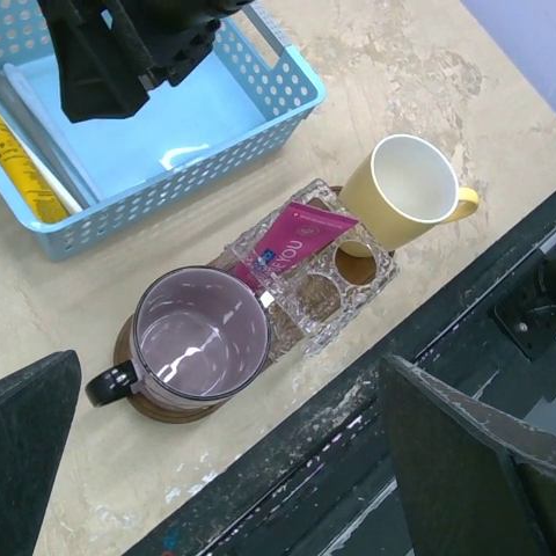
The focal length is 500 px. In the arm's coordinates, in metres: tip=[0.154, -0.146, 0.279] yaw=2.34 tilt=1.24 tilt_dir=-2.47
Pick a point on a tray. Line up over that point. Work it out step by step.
Tray: at (138, 408)
Where the gripper would land: (143, 436)
Error right in the picture ≈ -0.006 m
Error up in the picture ≈ 0.020 m
Picture right, in the arm's axes = (cos(yaw), sin(yaw)) = (cos(2.34), sin(2.34)) = (-0.696, 0.718)
Picture up, in the arm's axes = (-sin(yaw), cos(yaw)) = (-0.718, -0.696)
Move = error right × picture right + error up × picture up = -0.006 × (-0.696, 0.718) + 0.020 × (-0.718, -0.696) = (-0.010, -0.018) m
New position = tip + move = (0.154, -0.146) + (-0.010, -0.018) = (0.144, -0.164) m
Distance to move = √((-0.010)² + (-0.018)²) = 0.021 m
Lined up before the move (within 0.02 m)? 0.021 ≥ 0.02, so no
